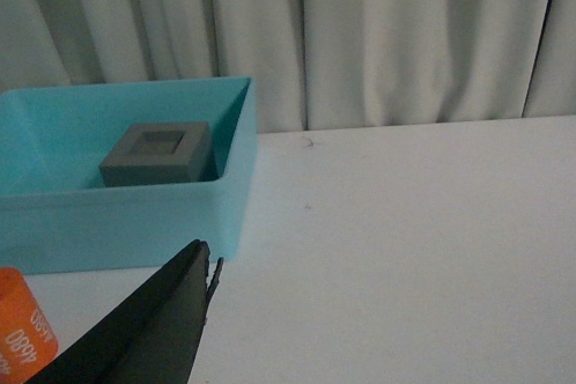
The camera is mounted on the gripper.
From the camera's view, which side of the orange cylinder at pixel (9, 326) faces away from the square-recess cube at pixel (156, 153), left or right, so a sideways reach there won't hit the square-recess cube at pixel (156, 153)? left
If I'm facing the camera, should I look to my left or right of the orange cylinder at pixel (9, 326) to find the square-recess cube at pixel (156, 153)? left
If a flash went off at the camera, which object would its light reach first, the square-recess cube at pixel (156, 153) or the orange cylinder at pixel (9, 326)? the orange cylinder
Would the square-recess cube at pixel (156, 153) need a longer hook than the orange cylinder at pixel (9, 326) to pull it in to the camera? yes
